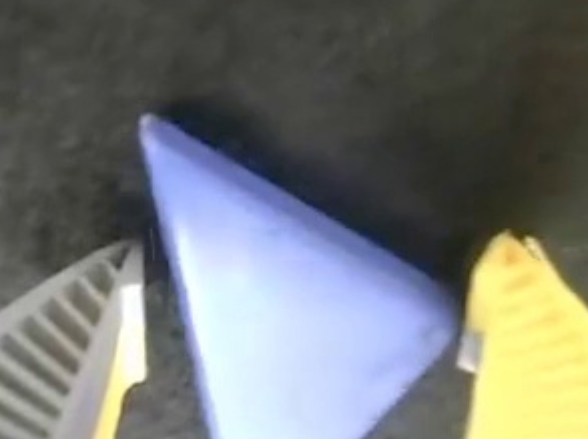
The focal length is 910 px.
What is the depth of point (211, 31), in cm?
10.7
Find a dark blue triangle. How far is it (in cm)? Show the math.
Pixel: (312, 327)
Opposite edges: (189, 339), (435, 282)
Apparent size = √((435 - 189)² + (339 - 282)²) = 253 px
Physical size ≈ 3.3 cm
Depth = focal length · physical size / apparent size = 910 · 3.3 / 253 = 11.9 cm
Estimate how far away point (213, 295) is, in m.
0.118
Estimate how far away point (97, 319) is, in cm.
10.8
